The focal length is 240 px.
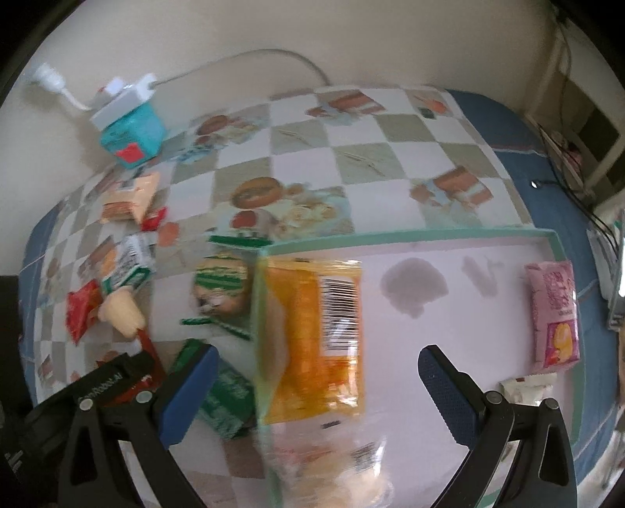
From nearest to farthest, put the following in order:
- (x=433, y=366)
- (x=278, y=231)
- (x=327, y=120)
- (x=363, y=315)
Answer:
(x=433, y=366)
(x=363, y=315)
(x=278, y=231)
(x=327, y=120)

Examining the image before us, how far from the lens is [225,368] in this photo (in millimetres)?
150

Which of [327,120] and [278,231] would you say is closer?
[278,231]

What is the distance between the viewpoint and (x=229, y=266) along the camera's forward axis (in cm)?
17.3

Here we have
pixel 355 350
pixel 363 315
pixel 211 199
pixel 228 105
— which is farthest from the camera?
pixel 228 105

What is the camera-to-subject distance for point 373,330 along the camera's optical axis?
168 millimetres

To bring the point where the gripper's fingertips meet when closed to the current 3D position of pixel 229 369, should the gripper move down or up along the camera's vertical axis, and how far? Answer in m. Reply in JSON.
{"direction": "down", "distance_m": 0.029}

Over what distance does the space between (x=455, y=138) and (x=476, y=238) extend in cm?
15.8

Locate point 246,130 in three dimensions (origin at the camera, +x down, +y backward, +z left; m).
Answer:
(-0.187, -0.261, 0.092)

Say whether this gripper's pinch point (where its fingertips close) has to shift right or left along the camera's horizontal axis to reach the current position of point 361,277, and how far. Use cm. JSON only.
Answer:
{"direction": "right", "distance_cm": 3.3}

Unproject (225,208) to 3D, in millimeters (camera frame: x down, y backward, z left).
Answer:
(-66, -218, 90)

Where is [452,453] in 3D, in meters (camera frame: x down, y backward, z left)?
(0.140, -0.127, -0.107)

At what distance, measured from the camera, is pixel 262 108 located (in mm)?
273

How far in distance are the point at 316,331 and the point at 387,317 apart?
0.067 metres

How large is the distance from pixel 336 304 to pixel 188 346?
11.6 cm

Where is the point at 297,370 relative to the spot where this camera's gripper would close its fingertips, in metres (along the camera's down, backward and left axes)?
(0.016, 0.004, 0.012)

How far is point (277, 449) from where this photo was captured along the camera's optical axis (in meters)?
0.118

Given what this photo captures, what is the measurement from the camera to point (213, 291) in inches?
6.60

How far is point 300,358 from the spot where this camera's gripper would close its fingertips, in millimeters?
14

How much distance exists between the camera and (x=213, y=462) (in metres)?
0.139

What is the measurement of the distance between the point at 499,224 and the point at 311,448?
0.840 ft

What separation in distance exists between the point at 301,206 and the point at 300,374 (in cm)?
14.5

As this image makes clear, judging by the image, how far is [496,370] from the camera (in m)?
0.146

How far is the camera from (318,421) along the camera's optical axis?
0.125 meters

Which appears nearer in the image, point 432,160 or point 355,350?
point 355,350

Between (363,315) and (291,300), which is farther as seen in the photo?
(363,315)

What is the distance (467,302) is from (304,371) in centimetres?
14.0
